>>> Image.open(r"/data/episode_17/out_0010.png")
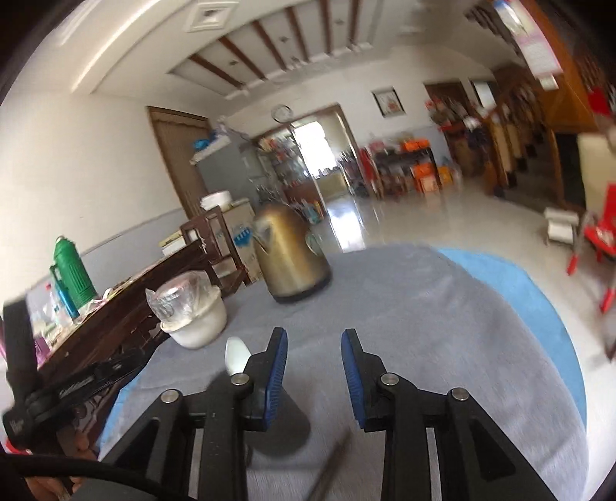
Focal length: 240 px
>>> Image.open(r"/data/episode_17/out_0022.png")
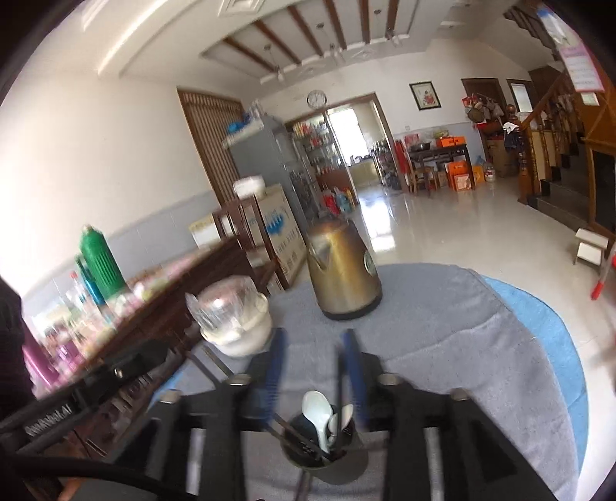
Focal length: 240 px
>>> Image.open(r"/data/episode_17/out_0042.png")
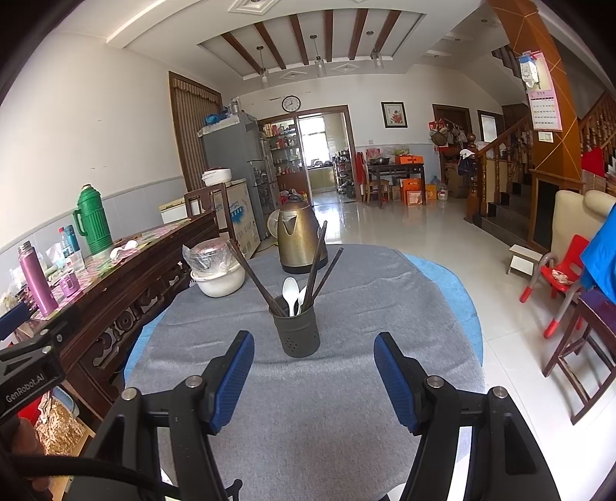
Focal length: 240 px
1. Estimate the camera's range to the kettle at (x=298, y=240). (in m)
About 0.68 metres.
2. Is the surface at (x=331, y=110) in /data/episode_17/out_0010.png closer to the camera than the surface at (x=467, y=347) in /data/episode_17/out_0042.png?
No.
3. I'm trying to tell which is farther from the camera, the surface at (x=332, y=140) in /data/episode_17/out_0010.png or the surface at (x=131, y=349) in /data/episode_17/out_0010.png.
The surface at (x=332, y=140) in /data/episode_17/out_0010.png.
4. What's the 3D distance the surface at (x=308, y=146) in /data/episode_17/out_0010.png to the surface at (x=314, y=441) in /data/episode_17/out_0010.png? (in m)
About 4.60 metres.
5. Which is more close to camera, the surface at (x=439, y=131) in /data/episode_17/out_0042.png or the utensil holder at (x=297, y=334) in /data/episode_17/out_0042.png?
The utensil holder at (x=297, y=334) in /data/episode_17/out_0042.png.
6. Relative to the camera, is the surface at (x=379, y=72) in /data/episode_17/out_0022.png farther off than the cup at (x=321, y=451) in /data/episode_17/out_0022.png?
Yes.
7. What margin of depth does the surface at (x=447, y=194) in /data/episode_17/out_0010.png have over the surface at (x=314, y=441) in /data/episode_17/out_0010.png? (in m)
About 2.61 metres.
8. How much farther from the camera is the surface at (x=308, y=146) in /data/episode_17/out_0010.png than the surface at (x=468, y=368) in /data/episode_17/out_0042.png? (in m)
3.76 metres.
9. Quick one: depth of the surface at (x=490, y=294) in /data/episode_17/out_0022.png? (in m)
About 0.37 metres.
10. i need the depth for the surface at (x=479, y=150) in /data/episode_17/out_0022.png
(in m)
About 3.09 metres.
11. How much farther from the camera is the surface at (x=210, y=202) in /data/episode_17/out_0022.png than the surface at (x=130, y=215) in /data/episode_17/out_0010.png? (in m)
0.69 metres.
